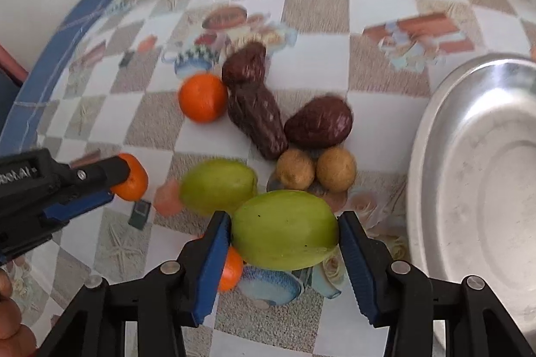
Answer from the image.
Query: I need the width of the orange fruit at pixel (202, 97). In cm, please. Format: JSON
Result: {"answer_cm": 3.6}
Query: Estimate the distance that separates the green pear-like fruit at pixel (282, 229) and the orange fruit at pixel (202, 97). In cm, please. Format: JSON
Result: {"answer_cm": 12.0}
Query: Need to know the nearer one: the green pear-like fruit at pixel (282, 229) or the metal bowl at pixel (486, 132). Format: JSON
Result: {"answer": "green pear-like fruit"}
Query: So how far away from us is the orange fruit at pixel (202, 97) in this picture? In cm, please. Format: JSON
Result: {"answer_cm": 18.4}
